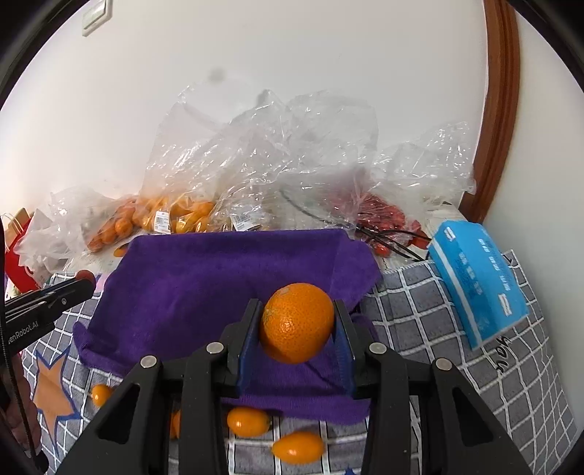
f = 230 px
Of the spot at 169,374 and the spot at 311,243, the one nearer the lens is the spot at 169,374.
Comparing the spot at 289,404 and the spot at 422,120, the smaller distance from the camera belongs to the spot at 289,404.
Along the camera's viewing axis, the spot at 287,218 is 31.6 centimeters out.
As the crow flies, the spot at 443,256 to the spot at 311,243 is 17.5 centimeters.
